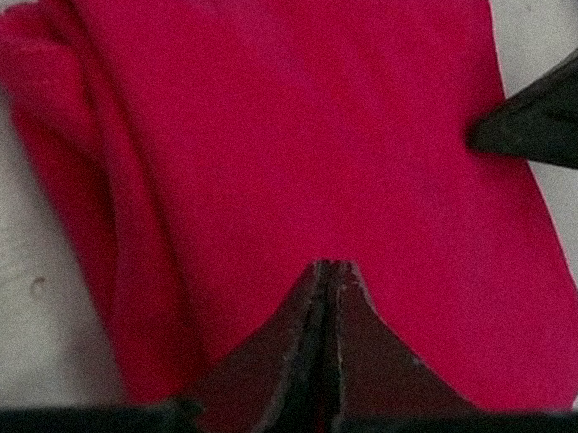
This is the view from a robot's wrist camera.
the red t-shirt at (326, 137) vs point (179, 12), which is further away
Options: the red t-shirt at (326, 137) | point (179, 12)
the red t-shirt at (326, 137)
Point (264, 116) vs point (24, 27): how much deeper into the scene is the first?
33 millimeters
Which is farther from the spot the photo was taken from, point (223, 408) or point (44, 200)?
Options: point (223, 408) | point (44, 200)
point (44, 200)
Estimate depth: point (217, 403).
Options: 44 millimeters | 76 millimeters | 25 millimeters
76 millimeters
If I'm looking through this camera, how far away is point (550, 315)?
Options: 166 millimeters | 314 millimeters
314 millimeters
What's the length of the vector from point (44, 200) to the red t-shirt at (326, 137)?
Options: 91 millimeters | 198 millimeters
91 millimeters
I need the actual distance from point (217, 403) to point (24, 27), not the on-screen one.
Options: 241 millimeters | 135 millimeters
135 millimeters
